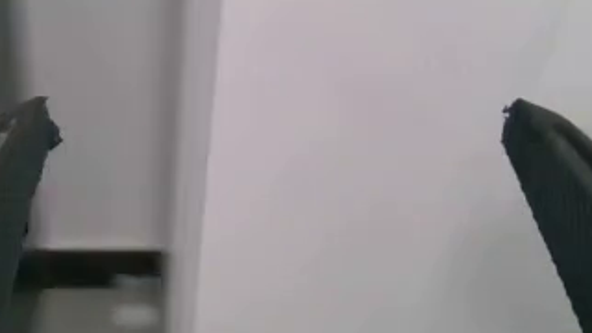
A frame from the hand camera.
**The spot at pixel (x=269, y=298) or the spot at pixel (x=354, y=121): which one is farther away from the camera?**
the spot at pixel (x=269, y=298)

**Give me the depth of the spot at pixel (x=409, y=317). Roughly is fine.**
about 59 cm

**Am I right that the spot at pixel (x=241, y=119) is closer to the camera than the spot at pixel (x=502, y=274), or not? (yes/no)**
yes

**Need to know how much deeper the spot at pixel (x=457, y=252) is than the spot at pixel (x=406, y=32). Roughly is fine.**
about 14 cm

**The spot at pixel (x=354, y=121) is how far from the spot at pixel (x=409, y=317)? Roughly is fine.**
about 24 cm

**How far is the spot at pixel (x=269, y=298) away from the spot at pixel (x=406, y=32)? Roughly is fine.**
about 26 cm

